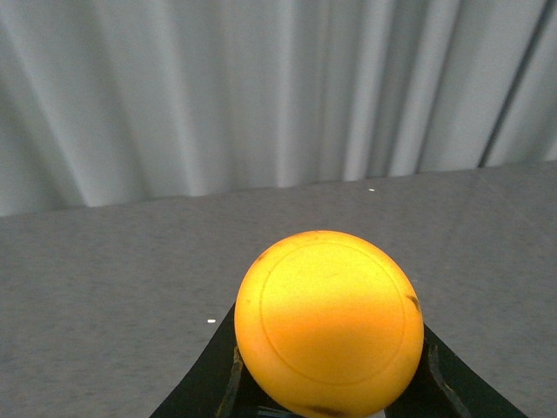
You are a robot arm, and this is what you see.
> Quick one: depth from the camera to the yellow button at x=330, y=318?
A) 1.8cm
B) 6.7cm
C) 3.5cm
B) 6.7cm
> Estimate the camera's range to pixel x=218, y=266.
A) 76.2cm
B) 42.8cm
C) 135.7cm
B) 42.8cm
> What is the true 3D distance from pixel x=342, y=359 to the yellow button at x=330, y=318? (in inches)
0.3in.
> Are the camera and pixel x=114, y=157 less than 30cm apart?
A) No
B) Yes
A) No
